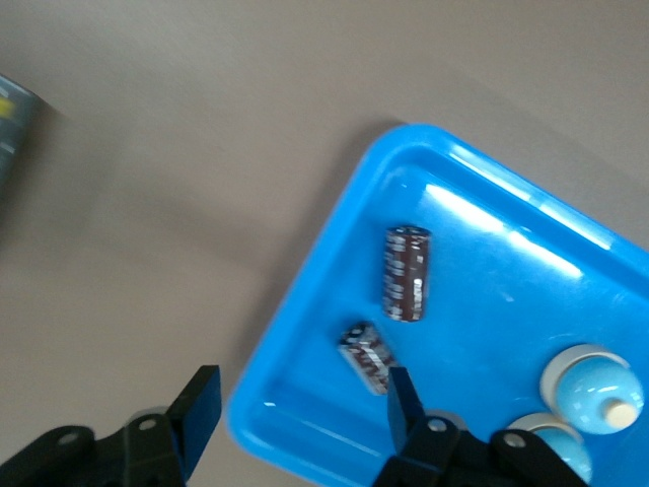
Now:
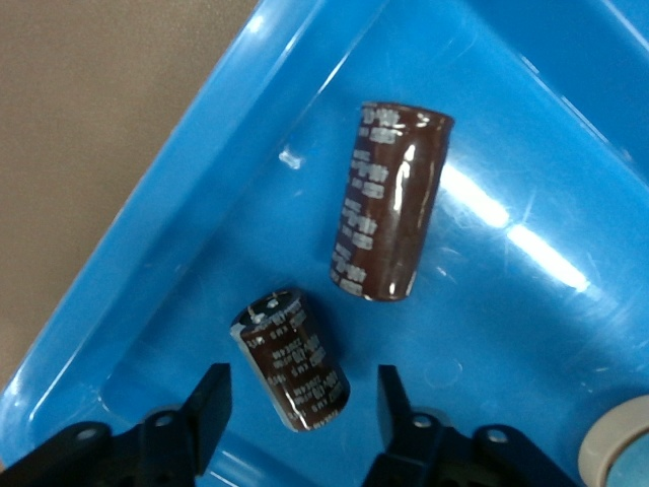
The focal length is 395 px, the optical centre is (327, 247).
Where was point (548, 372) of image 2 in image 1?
[511, 344]
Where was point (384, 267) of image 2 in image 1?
[410, 306]
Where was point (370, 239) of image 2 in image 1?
[401, 294]
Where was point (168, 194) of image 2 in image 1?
[307, 291]
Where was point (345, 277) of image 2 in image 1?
[390, 313]
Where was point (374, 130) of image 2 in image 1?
[394, 245]
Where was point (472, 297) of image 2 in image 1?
[459, 310]
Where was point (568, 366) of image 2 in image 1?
[522, 339]
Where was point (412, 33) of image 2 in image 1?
[403, 191]
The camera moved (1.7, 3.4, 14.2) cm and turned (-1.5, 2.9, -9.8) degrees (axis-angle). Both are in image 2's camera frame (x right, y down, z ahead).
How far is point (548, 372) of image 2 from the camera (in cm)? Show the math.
Same point in image 1: (511, 344)
Lens distortion: small
Without the rotation = (511, 344) rotated by (1.5, -2.9, 9.8) degrees = (469, 359)
Parallax in x = 469 − 548 = -79 px
Pixels from centre = 469 − 327 = 142 px
Depth = (focal length × move right − pixels from centre × move ahead) ÷ parallax = (395 × 1.7 − 142 × 14.2) ÷ (-79) = (671.5 − 2016.4) ÷ (-79) = -1344.9 ÷ (-79) = 17.0 cm
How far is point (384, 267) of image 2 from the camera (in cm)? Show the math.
Same point in image 1: (410, 306)
Lens distortion: small
Without the rotation = (410, 306) rotated by (1.5, -2.9, 9.8) degrees = (379, 306)
Parallax in y = 306 − 267 = 39 px
Pixels from centre = 306 − 247 = 59 px
Depth = (focal length × move down − pixels from centre × move ahead) ÷ parallax = (395 × 3.4 − 59 × 14.2) ÷ 39 = (1343 − 837.8) ÷ 39 = 505.2 ÷ 39 = 13.0 cm
